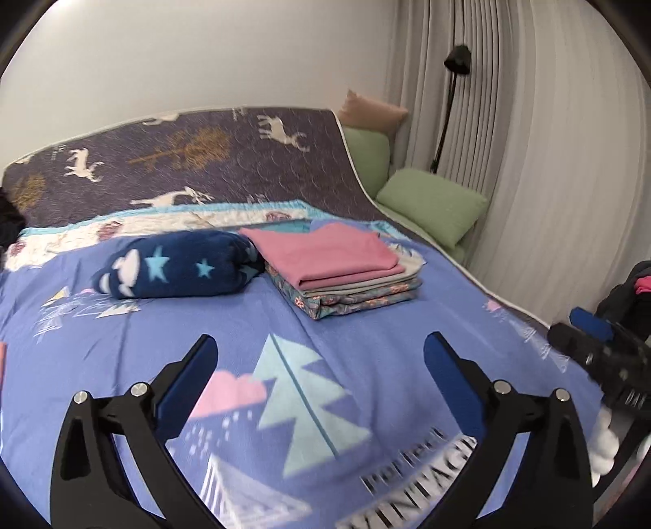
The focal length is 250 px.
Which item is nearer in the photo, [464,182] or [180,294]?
[180,294]

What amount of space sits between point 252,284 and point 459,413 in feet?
1.188

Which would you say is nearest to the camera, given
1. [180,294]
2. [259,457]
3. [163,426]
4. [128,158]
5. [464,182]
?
[163,426]

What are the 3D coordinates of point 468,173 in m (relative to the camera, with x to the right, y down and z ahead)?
(0.730, -0.458, 1.045)

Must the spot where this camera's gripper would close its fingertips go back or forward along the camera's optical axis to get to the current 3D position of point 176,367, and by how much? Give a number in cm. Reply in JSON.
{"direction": "back", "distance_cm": 5.5}

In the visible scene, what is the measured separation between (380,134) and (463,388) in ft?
5.016

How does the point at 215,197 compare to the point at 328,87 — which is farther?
the point at 328,87

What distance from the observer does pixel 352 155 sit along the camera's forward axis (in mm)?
1236

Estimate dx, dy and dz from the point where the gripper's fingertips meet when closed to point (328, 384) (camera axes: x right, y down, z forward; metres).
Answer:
(0.006, 0.091, 0.112)

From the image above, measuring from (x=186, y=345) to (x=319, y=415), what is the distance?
175 mm

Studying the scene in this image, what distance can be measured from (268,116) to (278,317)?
1.104 m

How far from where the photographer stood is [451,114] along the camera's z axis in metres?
1.038

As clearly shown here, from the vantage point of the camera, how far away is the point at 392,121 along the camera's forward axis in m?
1.298

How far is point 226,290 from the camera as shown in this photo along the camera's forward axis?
1.153 feet

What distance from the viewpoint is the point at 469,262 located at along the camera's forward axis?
46.25 inches

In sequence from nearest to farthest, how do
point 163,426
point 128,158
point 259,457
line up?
point 163,426
point 259,457
point 128,158

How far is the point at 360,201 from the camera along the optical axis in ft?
3.625

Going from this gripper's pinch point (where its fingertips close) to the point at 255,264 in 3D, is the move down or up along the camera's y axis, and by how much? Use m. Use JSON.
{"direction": "up", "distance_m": 0.034}

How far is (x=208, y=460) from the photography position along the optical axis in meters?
0.146

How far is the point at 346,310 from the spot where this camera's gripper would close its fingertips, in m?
0.214

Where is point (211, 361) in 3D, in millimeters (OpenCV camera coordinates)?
(-50, 44, 98)

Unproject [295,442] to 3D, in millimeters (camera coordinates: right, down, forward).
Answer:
(-24, 157, 179)

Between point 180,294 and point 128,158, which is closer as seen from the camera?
point 180,294

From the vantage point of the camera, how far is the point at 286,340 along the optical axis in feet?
0.959

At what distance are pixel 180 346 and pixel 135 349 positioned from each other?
0.064 m

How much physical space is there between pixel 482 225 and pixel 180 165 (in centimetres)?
142.3

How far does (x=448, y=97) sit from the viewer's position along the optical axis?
100.9 cm
